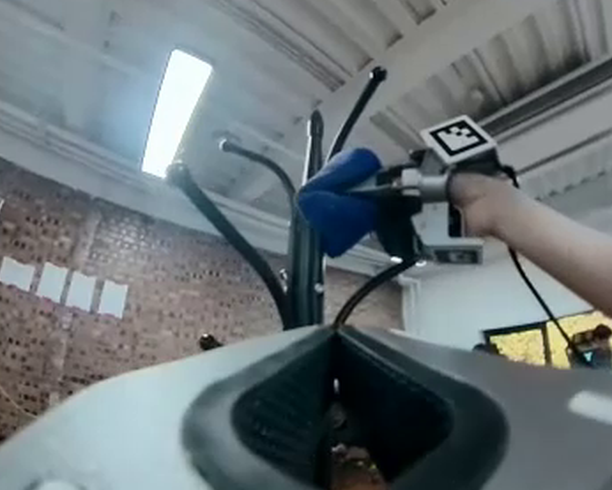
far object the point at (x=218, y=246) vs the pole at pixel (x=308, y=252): the point at (x=218, y=246)
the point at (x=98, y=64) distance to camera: 126 centimeters
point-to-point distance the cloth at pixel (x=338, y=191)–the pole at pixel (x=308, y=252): 8 centimeters
